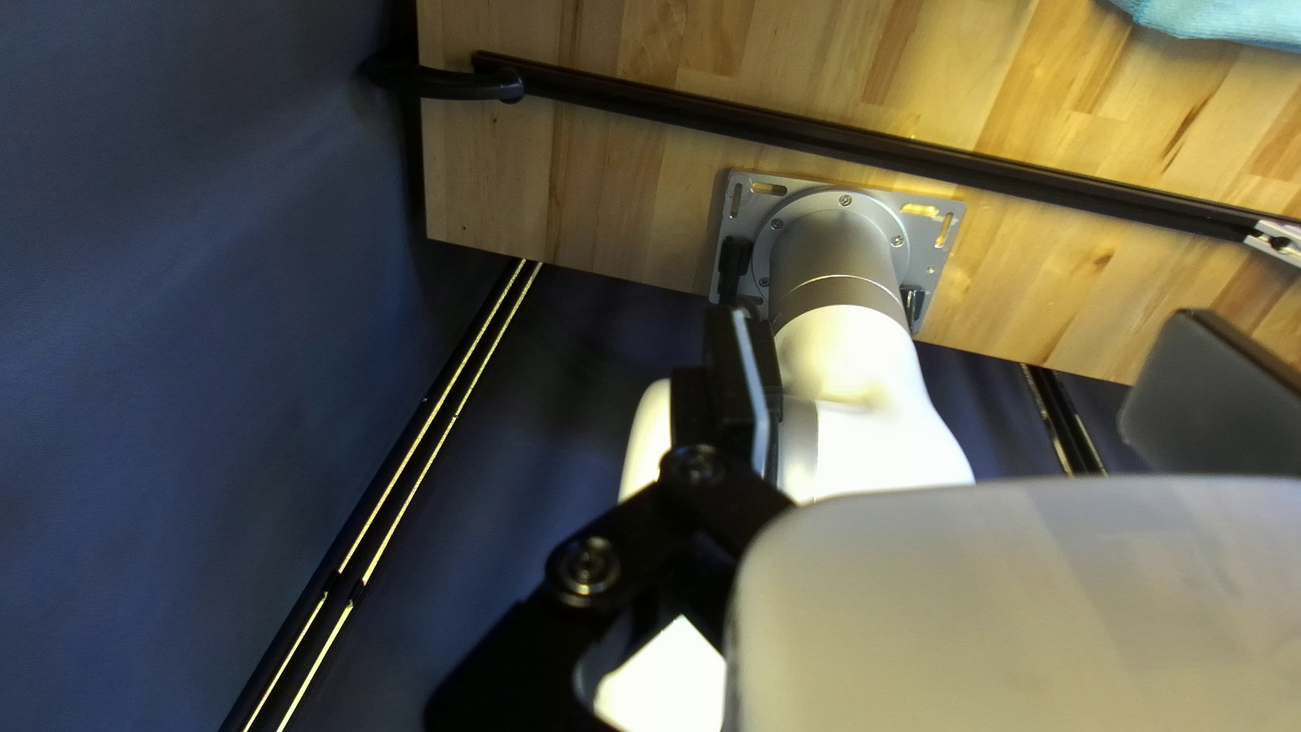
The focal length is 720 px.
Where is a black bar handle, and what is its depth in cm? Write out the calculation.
Location: (395, 72)
Edges: (360, 68), (524, 90)
Size in pixels = √((524 − 360)² + (90 − 68)²) = 165 px
Real size ≈ 11.9 cm
Depth = focal length × real size ÷ size in pixels = 720 × 11.9 ÷ 165 = 51.9 cm
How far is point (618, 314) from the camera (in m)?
0.991
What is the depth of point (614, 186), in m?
0.585
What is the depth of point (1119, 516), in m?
0.076
